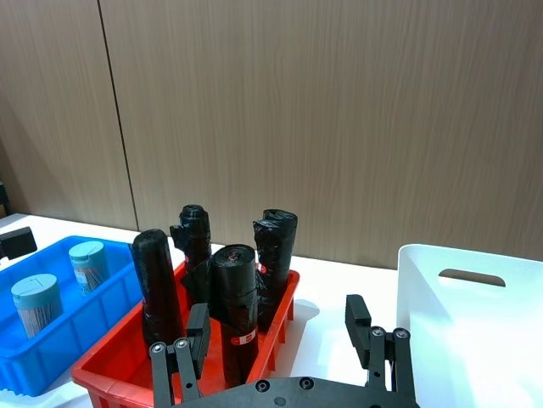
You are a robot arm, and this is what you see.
(1) From where the camera sits, does the point at 303,362 lie nearer than the point at 325,385?
A) Yes
B) No
Solution: B
(2) Tell me the distance from the viewpoint to the point at 479,130.
A) 30.4cm
B) 49.3cm
Solution: B
(3) Work out how far the point at 506,62 is from the camera's viewpoint.
A) 24.6cm
B) 45.5cm
Solution: B
(4) how far away is the point at 303,362 from the point at 439,130
A) 22.1cm
B) 39.2cm
Solution: B
(5) What depth would a depth sensor at the camera report for the point at 406,53?
A) 82.7cm
B) 48.7cm
C) 140.6cm
Solution: B
(6) how far away is the point at 439,130 from the camera in this shot
A) 51.0cm
B) 32.6cm
Solution: A
(7) Find the depth of the point at 488,105.
A) 47.9cm
B) 22.6cm
C) 32.9cm
D) 69.7cm
Solution: A
(8) What is the true 3D distance from the point at 479,130 to the point at 488,105?
A) 6.0cm
B) 3.6cm
Solution: B
